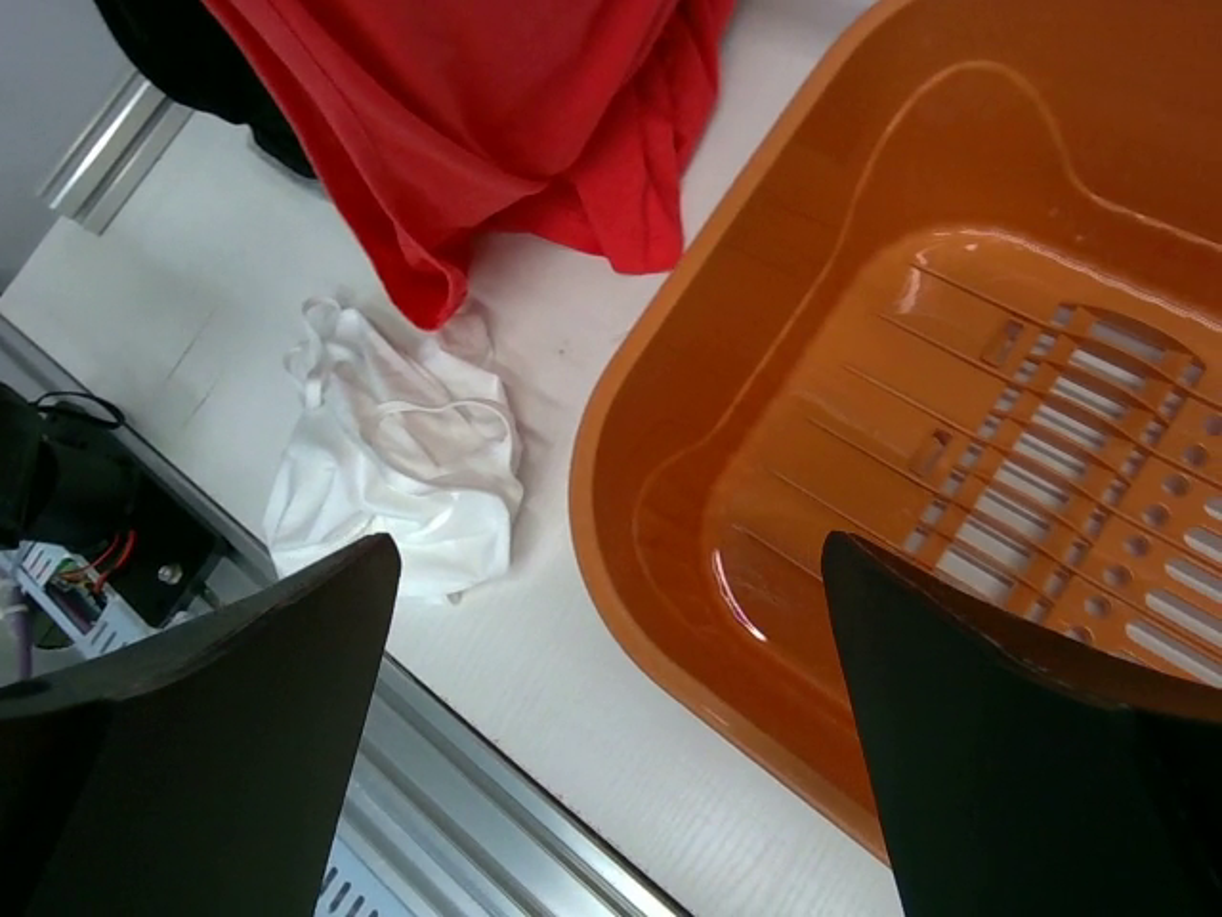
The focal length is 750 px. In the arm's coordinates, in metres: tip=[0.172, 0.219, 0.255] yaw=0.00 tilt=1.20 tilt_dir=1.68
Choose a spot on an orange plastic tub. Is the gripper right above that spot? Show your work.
Orange plastic tub: pixel (936, 339)
Spot straight below the gripper: (738, 639)
Offset right in the picture ≈ 0.104 m
Offset up in the picture ≈ 0.142 m
Picture right, in the arm's axes = (cos(yaw), sin(yaw)) = (cos(0.00), sin(0.00)) = (1.000, 0.000)
Picture up, in the arm's axes = (-sin(yaw), cos(yaw)) = (0.000, 1.000)
Move = offset right × picture right + offset up × picture up = 0.104 × (1.000, 0.000) + 0.142 × (0.000, 1.000) = (0.104, 0.142) m
New position = tip + move = (0.172, 0.219) + (0.104, 0.142) = (0.276, 0.361) m
Length of the move = √(0.104² + 0.142²) = 0.176 m
Lined up (within 0.02 m)? 0.176 ≥ 0.02, so no
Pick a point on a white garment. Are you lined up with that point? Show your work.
White garment: pixel (401, 449)
Spot straight below the gripper: (738, 639)
Offset right in the picture ≈ -0.171 m
Offset up in the picture ≈ 0.101 m
Picture right, in the arm's axes = (cos(yaw), sin(yaw)) = (cos(0.00), sin(0.00)) = (1.000, 0.000)
Picture up, in the arm's axes = (-sin(yaw), cos(yaw)) = (0.000, 1.000)
Move = offset right × picture right + offset up × picture up = -0.171 × (1.000, 0.000) + 0.101 × (0.000, 1.000) = (-0.171, 0.101) m
New position = tip + move = (0.172, 0.219) + (-0.171, 0.101) = (0.001, 0.320) m
Length of the move = √((-0.171)² + 0.101²) = 0.199 m
Lined up (within 0.02 m)? 0.199 ≥ 0.02, so no
